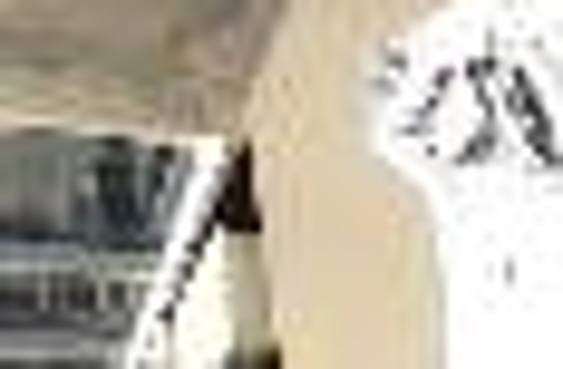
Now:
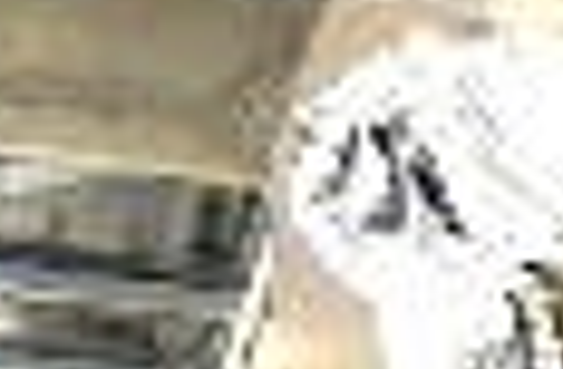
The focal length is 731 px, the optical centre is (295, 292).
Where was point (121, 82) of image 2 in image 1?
[54, 35]
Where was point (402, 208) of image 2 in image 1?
[496, 138]
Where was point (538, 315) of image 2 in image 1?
out of view
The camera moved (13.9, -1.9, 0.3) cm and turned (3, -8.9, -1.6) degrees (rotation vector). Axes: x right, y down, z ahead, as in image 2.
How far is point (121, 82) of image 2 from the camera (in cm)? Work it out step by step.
Same point in image 1: (54, 35)
Lens distortion: too large to triangulate
Estimated depth ≈ 185.9 cm
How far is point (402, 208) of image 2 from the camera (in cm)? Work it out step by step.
Same point in image 1: (496, 138)
Lens distortion: small
Corrected for the turn = (496, 138) rotated by (-3, 8.9, 1.6) degrees = (626, 178)
Shift in x = 626 - 402 = 224 px
Pixels from centre = 626 - 295 = 331 px
Depth = (focal length · move right - pixels from centre · move ahead) / shift = (731 · 13.9 - 331 · 0.3) / 224 = (10160.9 - 99.3) / 224 = 10061.6 / 224 = 44.9 cm
